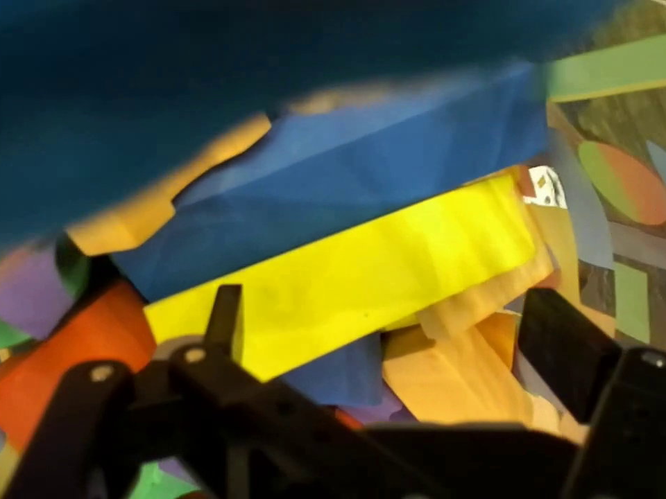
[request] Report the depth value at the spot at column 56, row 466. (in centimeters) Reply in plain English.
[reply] The depth is 7.8 cm.
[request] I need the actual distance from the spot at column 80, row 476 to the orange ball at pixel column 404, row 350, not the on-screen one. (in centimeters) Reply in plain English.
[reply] I don't see an orange ball.
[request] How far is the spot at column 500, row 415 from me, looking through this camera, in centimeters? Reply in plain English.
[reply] Looks like 25.1 cm.
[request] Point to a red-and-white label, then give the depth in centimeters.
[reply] I'd need a view that shows the red-and-white label, and this one doesn't.
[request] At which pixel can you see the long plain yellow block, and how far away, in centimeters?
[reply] column 359, row 263, 18.4 cm
